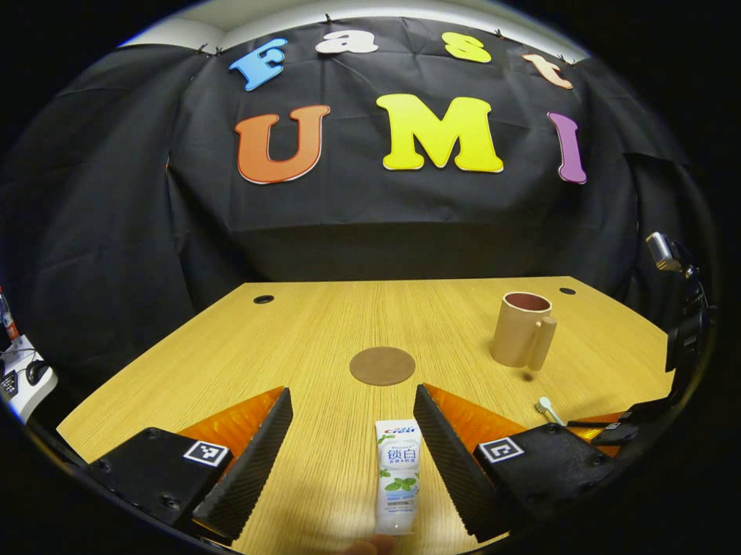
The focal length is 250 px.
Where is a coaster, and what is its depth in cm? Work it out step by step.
Pixel: (382, 366)
Edge pixels: (348, 366), (415, 366)
Size in pixels = 415 - 348 = 67 px
Physical size: about 9.5 cm
Depth = focal length * physical size / size in pixels = 250 * 9.5 / 67 = 35.4 cm
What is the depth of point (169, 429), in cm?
19.1
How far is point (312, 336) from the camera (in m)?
0.434
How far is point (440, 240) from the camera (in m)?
0.645
